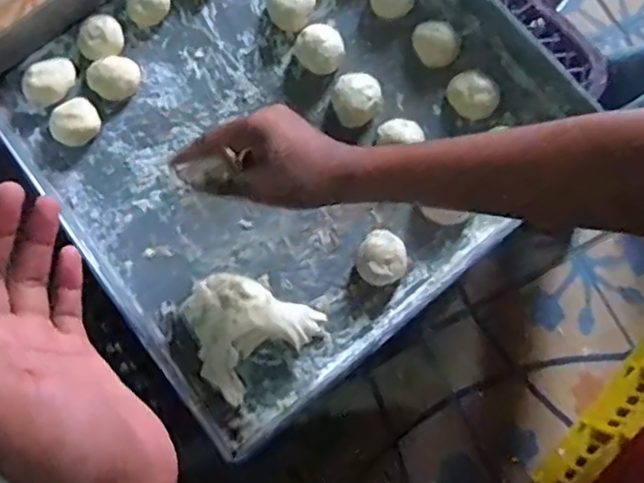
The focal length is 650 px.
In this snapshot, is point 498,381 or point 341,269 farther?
point 498,381

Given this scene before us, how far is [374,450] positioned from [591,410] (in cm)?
28.7

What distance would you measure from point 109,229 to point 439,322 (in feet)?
1.64

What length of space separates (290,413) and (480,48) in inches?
16.02

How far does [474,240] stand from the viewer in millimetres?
630

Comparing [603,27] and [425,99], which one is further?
[603,27]

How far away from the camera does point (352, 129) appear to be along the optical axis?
64.2cm

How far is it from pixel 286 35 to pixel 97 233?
27.5 centimetres

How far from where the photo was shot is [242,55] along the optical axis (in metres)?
0.65

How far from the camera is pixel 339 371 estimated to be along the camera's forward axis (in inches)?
24.09

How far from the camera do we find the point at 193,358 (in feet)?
2.02

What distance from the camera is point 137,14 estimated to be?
0.63 meters

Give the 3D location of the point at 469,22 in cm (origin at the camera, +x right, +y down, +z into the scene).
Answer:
(15.4, -23.1, 65.8)

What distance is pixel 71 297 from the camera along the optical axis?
34.6 centimetres

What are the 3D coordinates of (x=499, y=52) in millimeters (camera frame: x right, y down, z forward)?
(182, -197, 655)

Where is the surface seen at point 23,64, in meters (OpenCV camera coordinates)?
(-0.305, -0.181, 0.628)

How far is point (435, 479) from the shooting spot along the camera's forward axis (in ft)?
3.00

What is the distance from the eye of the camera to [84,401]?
0.26 metres

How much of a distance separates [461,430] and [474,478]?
2.32 inches

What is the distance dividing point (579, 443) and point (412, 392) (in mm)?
211
